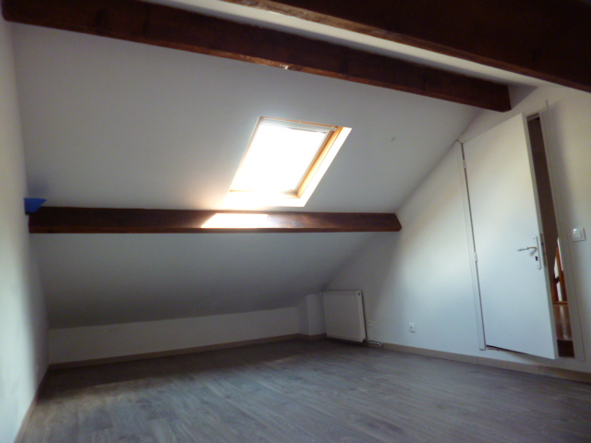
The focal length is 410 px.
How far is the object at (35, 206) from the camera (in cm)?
271.8
